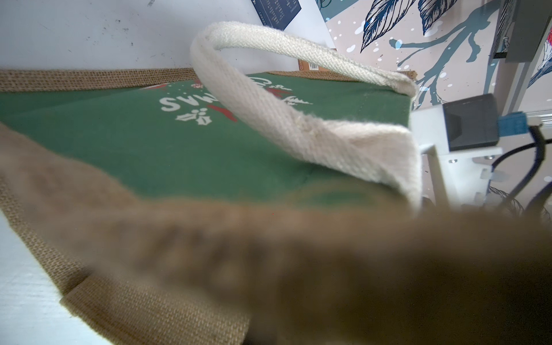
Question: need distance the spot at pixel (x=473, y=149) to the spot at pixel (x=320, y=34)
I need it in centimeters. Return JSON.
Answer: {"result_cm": 50.9}

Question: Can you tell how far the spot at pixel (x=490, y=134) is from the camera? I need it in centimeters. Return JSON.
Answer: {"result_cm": 11.7}

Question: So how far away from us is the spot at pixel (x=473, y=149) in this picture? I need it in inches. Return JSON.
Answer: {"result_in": 4.8}

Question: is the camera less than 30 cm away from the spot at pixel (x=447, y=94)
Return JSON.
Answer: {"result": false}

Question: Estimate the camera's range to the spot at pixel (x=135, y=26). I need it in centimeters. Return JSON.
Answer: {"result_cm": 20.5}

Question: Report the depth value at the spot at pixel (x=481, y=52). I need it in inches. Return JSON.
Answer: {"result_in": 21.1}

